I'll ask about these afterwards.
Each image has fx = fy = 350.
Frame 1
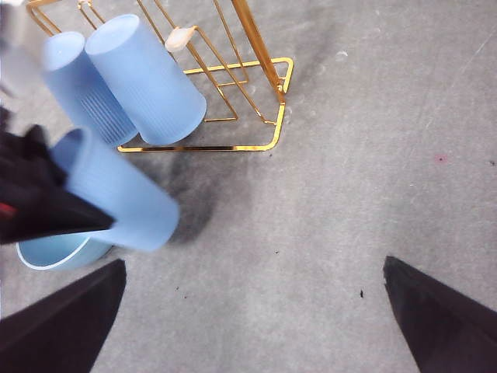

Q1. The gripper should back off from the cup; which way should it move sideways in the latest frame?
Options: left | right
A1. right

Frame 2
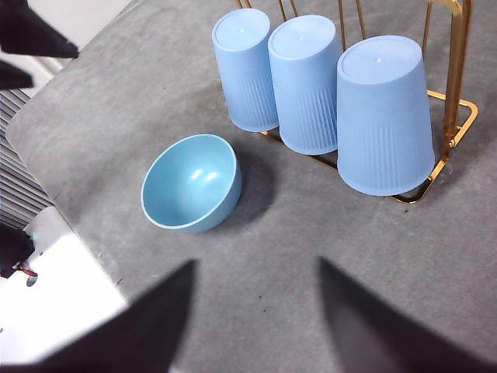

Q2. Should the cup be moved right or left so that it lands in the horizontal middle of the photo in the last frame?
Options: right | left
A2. left

